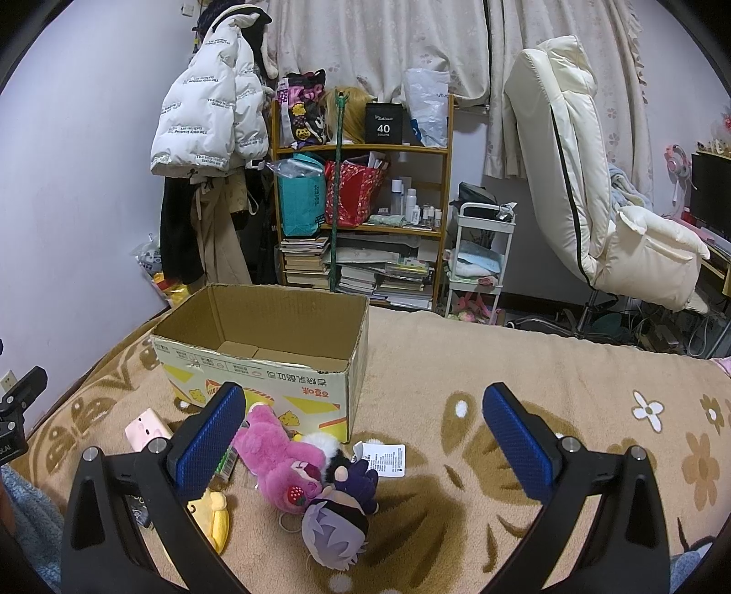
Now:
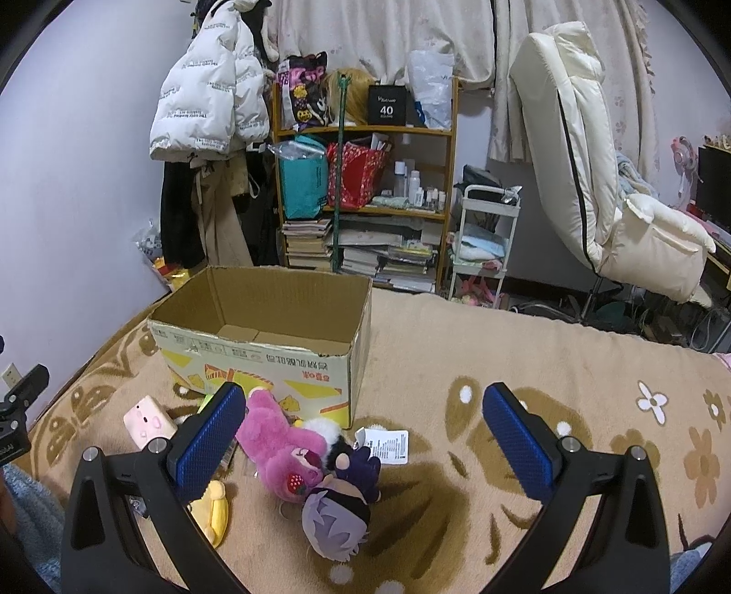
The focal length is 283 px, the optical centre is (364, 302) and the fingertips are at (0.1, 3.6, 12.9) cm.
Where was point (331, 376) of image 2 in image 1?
[329, 392]
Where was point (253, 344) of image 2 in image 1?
[254, 361]
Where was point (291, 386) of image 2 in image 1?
[290, 402]
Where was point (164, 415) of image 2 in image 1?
[165, 428]
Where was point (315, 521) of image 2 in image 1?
[314, 530]
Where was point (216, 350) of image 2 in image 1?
[218, 366]
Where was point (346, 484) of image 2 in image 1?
[345, 495]
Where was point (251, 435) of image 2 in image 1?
[251, 448]
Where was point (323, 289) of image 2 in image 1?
[321, 307]
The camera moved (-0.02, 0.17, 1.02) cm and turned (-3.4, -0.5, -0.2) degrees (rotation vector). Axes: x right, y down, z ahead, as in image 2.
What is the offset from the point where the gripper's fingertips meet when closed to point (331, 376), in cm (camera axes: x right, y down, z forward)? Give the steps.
Same point in image 1: (329, 392)
Lens distortion: small
Without the rotation = (329, 392) rotated by (3.4, 0.5, 0.2) degrees = (332, 374)
Parallax in y = 374 - 376 = -2 px, too small to triangulate
Estimated depth ≈ 23.8 cm
Right of the camera ≈ -2.9 cm
Down from the camera ≈ 6.4 cm
From the fingertips = (right, down, depth) - fingertips = (-2.9, 6.4, 23.8) - (0.1, 3.6, 12.9) = (-3.0, 2.8, 10.9) cm
Between the fingers? no
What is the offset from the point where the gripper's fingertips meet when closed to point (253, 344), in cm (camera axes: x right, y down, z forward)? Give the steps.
Same point in image 1: (254, 361)
Lens distortion: small
Without the rotation = (254, 361) rotated by (3.4, 0.5, 0.2) degrees = (258, 343)
Parallax in x = 258 - 253 = 5 px, too small to triangulate
Estimated depth ≈ 22.9 cm
Right of the camera ≈ -9.6 cm
Down from the camera ≈ 3.6 cm
From the fingertips = (right, down, depth) - fingertips = (-9.6, 3.6, 22.9) - (0.1, 3.6, 12.9) = (-9.7, 0.0, 10.0) cm
Between the fingers? no
